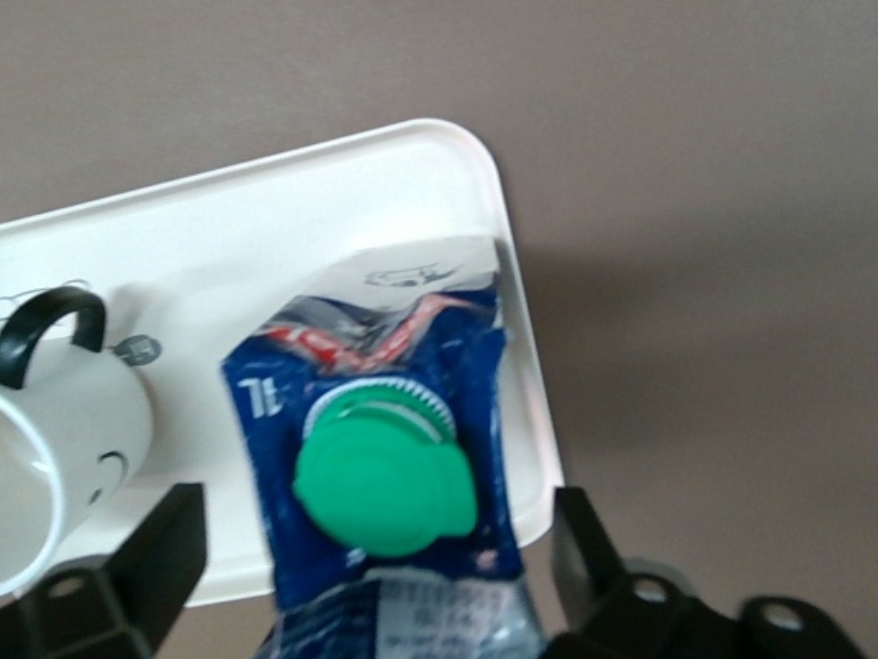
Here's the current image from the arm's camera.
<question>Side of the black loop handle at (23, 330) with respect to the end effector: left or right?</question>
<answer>left</answer>
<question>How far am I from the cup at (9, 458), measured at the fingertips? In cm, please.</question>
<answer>26.9 cm</answer>
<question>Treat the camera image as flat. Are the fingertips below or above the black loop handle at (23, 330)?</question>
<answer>below</answer>
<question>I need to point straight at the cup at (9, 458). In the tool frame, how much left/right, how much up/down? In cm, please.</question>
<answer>left: 20.7 cm, down: 5.5 cm</answer>
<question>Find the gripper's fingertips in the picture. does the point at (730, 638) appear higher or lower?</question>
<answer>lower</answer>
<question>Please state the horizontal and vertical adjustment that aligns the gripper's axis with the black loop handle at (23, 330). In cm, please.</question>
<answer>left: 15.9 cm, up: 2.5 cm</answer>
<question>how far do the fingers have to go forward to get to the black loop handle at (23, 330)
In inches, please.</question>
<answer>4.3 in</answer>
